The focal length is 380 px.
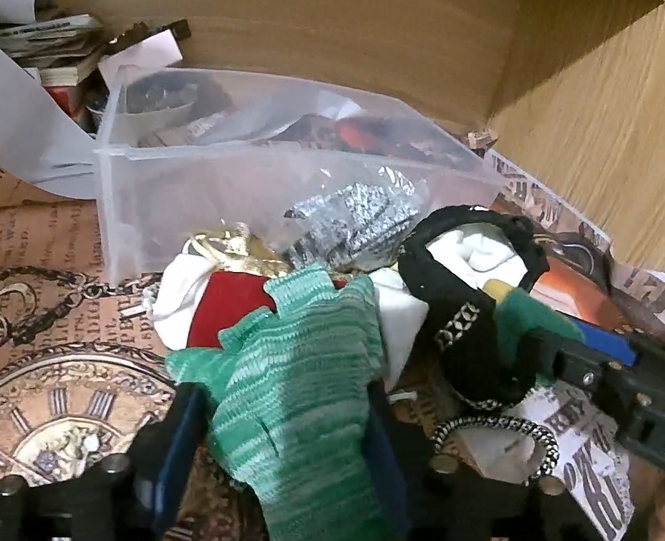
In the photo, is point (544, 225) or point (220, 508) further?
point (544, 225)

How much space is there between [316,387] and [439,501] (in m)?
0.05

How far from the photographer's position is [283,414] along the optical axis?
9.8 cm

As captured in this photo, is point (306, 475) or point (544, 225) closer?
point (306, 475)

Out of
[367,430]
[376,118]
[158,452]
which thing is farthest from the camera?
[376,118]

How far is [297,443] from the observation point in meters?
0.10

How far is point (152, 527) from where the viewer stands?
0.06 metres

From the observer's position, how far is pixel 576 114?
0.36 metres

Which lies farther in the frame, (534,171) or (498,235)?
(534,171)

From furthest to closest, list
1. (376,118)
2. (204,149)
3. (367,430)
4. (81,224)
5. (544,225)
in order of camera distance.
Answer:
(544,225) → (376,118) → (81,224) → (204,149) → (367,430)

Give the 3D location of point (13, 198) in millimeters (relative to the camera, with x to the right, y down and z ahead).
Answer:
(-202, -52, 173)

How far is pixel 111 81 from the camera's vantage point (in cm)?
25.3

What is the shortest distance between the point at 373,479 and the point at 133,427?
0.09m

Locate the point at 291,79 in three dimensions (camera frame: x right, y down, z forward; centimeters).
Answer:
(-3.0, -16.1, 28.5)

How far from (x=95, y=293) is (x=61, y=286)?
0.02 metres

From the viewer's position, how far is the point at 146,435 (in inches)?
3.10

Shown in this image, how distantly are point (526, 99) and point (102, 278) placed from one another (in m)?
0.53

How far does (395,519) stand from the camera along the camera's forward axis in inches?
2.75

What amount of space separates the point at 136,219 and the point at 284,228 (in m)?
0.07

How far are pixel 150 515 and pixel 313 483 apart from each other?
0.05 meters

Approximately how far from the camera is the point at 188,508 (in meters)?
0.10

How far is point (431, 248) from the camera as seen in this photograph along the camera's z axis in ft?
0.56

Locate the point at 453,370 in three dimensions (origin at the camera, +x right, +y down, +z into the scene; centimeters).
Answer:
(4.8, 3.8, 13.6)
